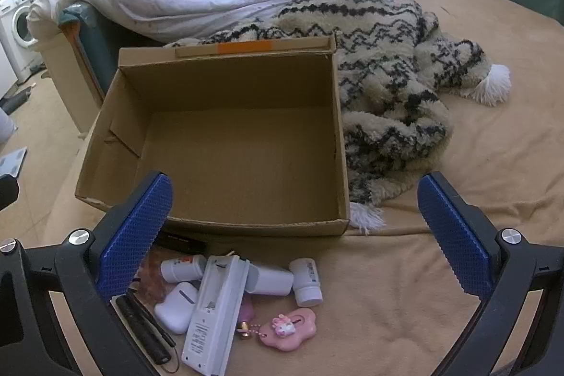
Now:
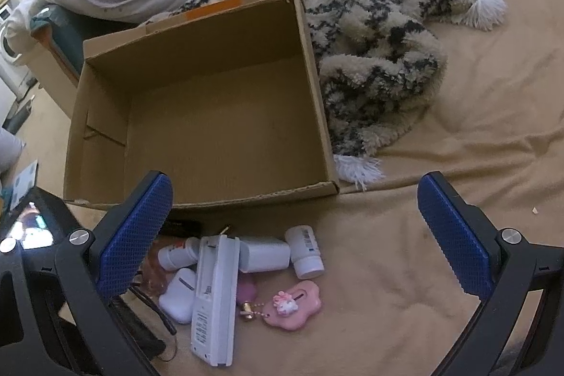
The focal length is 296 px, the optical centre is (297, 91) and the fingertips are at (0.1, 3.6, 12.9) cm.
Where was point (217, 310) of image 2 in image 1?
[220, 324]
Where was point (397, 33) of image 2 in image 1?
[413, 100]
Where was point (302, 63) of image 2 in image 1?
[331, 115]
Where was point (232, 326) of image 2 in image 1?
[231, 341]
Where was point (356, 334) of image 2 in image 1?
[345, 360]
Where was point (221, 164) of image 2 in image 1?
[234, 192]
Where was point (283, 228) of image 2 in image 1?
[288, 259]
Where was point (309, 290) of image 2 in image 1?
[306, 317]
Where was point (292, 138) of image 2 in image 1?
[306, 180]
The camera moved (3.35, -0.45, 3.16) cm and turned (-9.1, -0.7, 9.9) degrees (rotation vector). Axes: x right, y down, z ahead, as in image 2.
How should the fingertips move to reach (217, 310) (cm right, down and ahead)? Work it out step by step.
Same point in image 1: (220, 324)
Lens distortion: too large to triangulate
Depth ≈ 18.5 cm
Right of the camera ≈ -6.5 cm
Down from the camera ≈ 17.8 cm
From the fingertips = (right, down, depth) - fingertips = (-6.5, 17.8, 18.5) - (0.1, 3.6, 12.9) = (-6.6, 14.2, 5.6) cm
Between the fingers? no
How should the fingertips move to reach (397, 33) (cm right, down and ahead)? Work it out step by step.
Same point in image 1: (413, 100)
Lens distortion: too large to triangulate
Depth ≈ 31.6 cm
Right of the camera ≈ 11.3 cm
Down from the camera ≈ -6.5 cm
From the fingertips = (right, down, depth) - fingertips = (11.3, -6.5, 31.6) - (0.1, 3.6, 12.9) = (11.2, -10.1, 18.7) cm
Between the fingers? no
